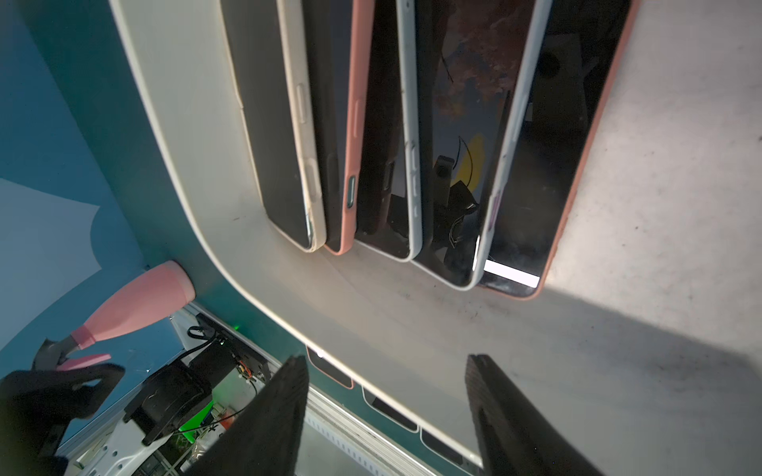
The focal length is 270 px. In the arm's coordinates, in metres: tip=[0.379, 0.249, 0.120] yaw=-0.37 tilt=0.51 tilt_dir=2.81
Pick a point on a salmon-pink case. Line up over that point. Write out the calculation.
Salmon-pink case: pixel (549, 165)
Spot straight below the gripper: (446, 264)
Gap right in the picture ~ 0.037 m
Gap up in the picture ~ 0.054 m
Picture right, in the arm's axes = (cos(yaw), sin(yaw)) = (cos(-0.37), sin(-0.37)) = (0.932, -0.362)
Picture up, in the arm's axes = (-sin(yaw), cos(yaw)) = (0.362, 0.932)
Move = gap right * picture right + gap up * picture up = 0.037 * (0.932, -0.362) + 0.054 * (0.362, 0.932) = (0.054, 0.037) m
New position = tip + move = (0.379, 0.249) + (0.054, 0.037) = (0.433, 0.286) m
Length of the move = sqrt(0.054**2 + 0.037**2) = 0.065 m
Lined up before moving (within 0.02 m)? 0.065 >= 0.02, so no
